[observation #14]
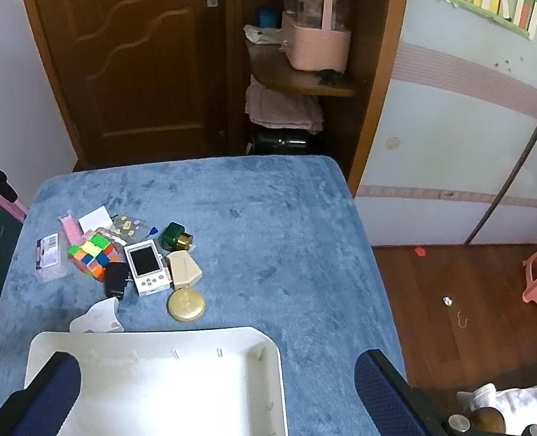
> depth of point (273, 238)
That's 21.5 inches.
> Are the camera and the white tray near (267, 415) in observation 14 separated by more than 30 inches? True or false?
False.
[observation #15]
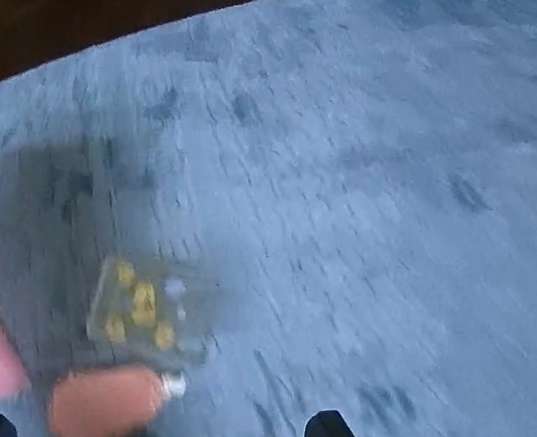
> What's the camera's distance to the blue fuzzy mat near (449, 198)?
Around 10.6 inches.
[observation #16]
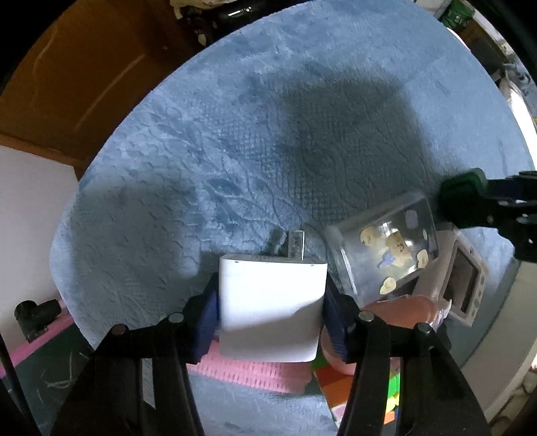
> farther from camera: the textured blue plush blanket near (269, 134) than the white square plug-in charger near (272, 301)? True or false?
True.
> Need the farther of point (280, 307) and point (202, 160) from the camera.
Point (202, 160), I'd say.
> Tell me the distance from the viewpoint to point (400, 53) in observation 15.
Looks like 11.8 inches.
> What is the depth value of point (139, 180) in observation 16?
The camera is 4.6 inches from point (139, 180) in observation 16.
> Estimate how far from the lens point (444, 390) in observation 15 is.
Looks like 9.4 inches.
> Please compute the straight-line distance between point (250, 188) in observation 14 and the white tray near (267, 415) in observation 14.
It comes to 15.7 inches.
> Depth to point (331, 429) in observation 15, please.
4.0 inches.
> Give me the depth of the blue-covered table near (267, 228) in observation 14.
I'd estimate 22.0 inches.
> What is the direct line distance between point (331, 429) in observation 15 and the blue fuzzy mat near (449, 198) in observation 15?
Around 7.7 inches, point to point.
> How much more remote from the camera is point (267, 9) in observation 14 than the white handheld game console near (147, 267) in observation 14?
About 25.1 inches.
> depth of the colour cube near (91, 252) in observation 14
Around 17.4 inches.
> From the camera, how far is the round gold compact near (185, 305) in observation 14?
Somewhere near 17.3 inches.
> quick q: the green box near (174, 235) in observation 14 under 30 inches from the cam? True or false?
True.
